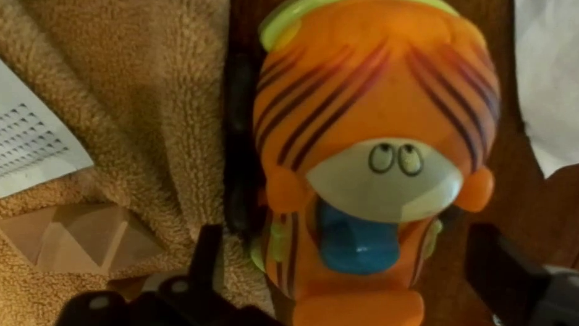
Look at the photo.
Find the depth of the spot at pixel x=131, y=115. Roughly is fine. Spell it out. Seventeen centimetres
How much distance separates the camera from the spot at pixel x=455, y=81? Roughly is fine. Spell it out. Thirteen centimetres
What's the 3D distance the spot at pixel x=449, y=47 to the spot at pixel x=455, y=81? Roughly is fine. Spell it out. One centimetre
